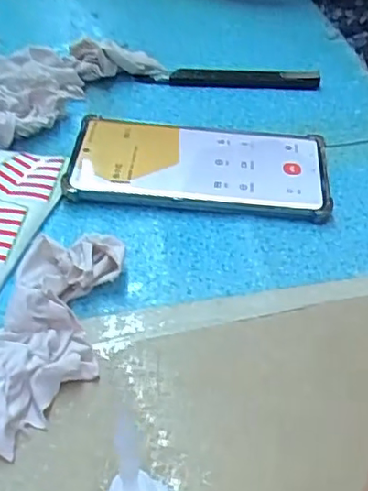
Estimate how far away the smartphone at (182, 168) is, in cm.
38.7
